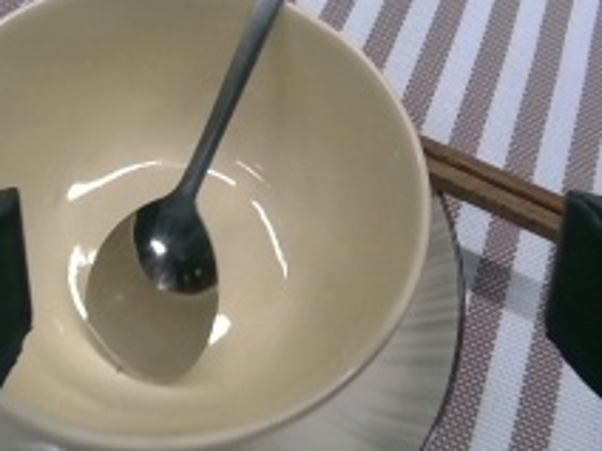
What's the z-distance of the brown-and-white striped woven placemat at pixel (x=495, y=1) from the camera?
28.2 cm
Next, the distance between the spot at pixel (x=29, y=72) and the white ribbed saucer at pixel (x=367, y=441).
13.8 cm
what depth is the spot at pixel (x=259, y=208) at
20.7 cm
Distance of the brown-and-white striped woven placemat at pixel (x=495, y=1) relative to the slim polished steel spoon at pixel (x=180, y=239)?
19.3 cm
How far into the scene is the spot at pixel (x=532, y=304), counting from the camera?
22.3 cm
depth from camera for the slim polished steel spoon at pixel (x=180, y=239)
17.5 cm
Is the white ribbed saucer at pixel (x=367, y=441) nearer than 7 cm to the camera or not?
No
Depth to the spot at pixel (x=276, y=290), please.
19.9 cm
